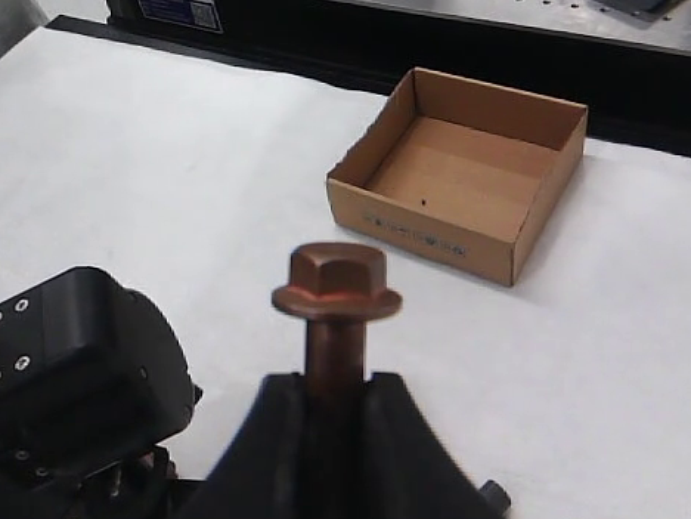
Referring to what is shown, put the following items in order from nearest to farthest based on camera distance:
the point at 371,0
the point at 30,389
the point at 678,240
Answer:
the point at 30,389 → the point at 678,240 → the point at 371,0

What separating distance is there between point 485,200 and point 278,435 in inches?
19.32

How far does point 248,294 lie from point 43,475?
0.28 metres

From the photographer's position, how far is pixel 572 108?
0.55m

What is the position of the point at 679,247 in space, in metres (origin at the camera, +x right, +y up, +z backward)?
(0.234, 0.009, -0.518)

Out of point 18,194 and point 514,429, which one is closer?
point 514,429

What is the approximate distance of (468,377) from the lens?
483mm

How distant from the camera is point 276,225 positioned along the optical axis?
0.59 metres

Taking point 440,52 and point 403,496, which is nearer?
point 403,496

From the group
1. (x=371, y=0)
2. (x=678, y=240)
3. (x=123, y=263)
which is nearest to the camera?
(x=678, y=240)

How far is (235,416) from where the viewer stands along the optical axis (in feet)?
1.61

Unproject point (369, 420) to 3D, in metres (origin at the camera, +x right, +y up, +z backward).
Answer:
(0.003, -0.021, -0.100)

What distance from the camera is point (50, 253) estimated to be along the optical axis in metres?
0.61

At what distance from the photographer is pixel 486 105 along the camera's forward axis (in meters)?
0.59

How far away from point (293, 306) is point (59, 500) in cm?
22.3

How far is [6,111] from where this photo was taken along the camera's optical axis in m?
0.74

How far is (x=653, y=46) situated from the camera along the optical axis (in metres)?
0.57

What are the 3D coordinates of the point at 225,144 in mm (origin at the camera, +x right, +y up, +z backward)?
(-110, 105, -656)

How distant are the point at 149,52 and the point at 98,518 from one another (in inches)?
22.75

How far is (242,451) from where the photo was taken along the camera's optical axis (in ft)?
0.30

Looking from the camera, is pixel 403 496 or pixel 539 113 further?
pixel 539 113

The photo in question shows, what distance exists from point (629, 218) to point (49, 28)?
0.67 m

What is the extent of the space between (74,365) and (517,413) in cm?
30.0
